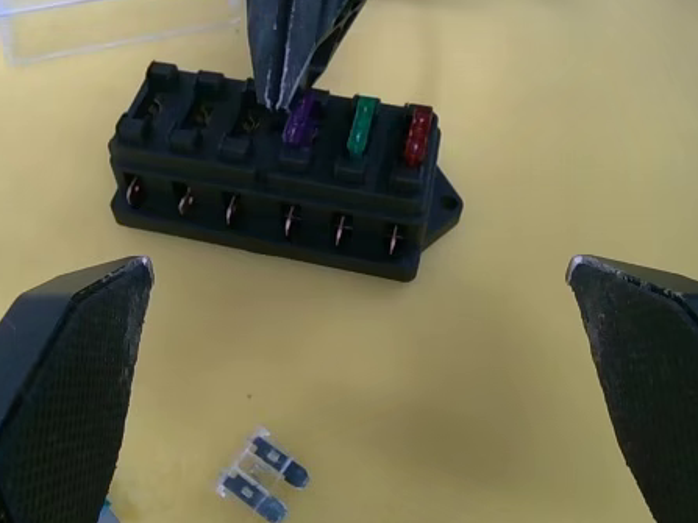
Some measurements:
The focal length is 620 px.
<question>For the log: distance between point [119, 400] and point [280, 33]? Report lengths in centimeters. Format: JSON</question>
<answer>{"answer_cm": 10.7}</answer>
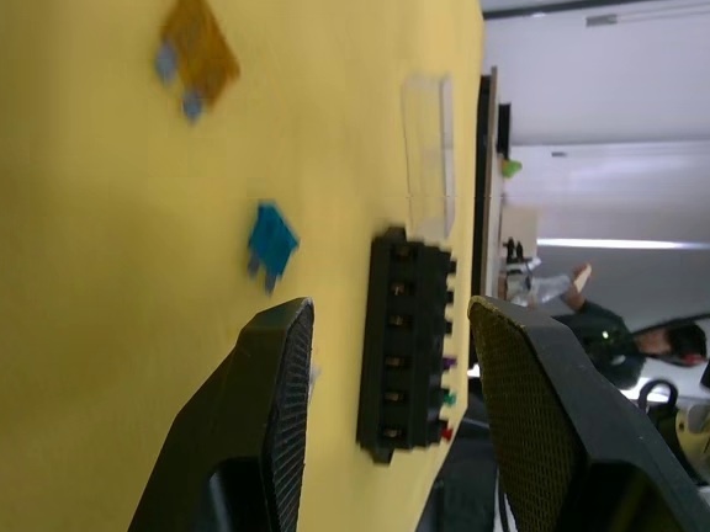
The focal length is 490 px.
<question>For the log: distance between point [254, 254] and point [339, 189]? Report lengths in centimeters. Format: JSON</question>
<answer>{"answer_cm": 7.0}</answer>
